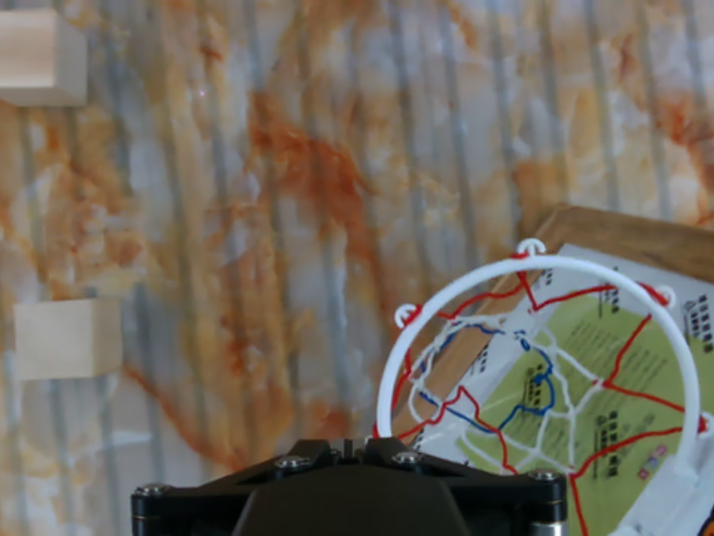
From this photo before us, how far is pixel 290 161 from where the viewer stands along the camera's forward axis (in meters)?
0.566

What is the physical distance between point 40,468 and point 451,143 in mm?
441

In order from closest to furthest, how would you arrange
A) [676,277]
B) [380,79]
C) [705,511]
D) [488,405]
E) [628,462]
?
[705,511] < [628,462] < [676,277] < [488,405] < [380,79]

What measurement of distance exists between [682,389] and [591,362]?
7.1cm

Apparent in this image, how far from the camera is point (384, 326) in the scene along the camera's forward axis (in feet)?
1.844

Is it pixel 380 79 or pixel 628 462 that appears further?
pixel 380 79

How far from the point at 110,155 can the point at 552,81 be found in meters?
0.375

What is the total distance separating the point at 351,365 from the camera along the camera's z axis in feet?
1.844

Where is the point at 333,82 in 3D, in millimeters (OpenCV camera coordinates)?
(-19, -155, 566)

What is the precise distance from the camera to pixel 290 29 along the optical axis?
56.7 cm

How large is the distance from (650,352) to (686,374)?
87mm

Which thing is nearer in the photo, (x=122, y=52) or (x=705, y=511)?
(x=705, y=511)

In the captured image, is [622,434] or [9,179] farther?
[9,179]

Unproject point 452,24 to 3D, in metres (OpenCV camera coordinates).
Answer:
(0.080, -0.202, 0.564)

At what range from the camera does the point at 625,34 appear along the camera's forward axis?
561 millimetres

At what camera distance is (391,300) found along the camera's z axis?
562 mm

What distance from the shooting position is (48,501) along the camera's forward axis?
1.859 ft

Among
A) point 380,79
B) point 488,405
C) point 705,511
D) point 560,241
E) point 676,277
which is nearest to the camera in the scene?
point 705,511

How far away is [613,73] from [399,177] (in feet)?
0.642

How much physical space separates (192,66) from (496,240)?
0.963 ft

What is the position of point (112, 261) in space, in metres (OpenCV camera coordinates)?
(-0.207, -0.006, 0.568)

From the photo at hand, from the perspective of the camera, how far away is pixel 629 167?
0.559 m

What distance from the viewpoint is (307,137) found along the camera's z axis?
1.856 ft
